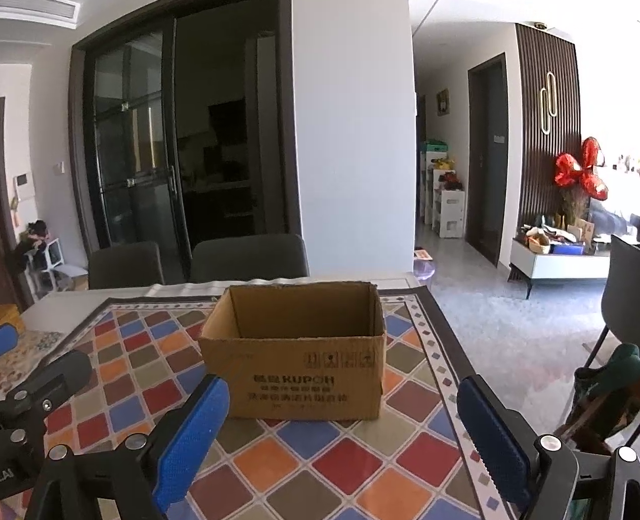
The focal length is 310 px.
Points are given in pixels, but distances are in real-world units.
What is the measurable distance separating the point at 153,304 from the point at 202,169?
6.449ft

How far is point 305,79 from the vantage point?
1.35 metres

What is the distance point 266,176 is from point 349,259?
0.67 meters

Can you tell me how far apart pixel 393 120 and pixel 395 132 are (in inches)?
2.39

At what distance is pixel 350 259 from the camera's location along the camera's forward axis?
1666 mm

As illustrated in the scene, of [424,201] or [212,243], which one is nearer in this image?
[212,243]

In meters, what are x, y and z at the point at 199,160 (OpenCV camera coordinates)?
(-1.036, -0.860, 2.441)

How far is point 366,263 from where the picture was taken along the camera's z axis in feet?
5.48

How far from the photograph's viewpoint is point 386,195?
60.59 inches

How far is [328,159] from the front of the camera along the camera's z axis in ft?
4.89

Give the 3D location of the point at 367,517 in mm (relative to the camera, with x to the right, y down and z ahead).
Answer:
(46, 277, 250)

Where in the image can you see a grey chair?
(635, 288)

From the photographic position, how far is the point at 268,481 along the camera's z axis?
1.001 ft

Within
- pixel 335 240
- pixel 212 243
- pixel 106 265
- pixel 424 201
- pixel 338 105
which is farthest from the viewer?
pixel 424 201

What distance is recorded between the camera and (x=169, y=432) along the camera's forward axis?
2.96 inches

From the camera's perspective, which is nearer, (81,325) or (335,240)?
(81,325)

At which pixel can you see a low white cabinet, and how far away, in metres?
(561, 263), 1.896 metres

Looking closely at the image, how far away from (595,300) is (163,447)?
3.04 m

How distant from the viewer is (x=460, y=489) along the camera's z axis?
0.860ft
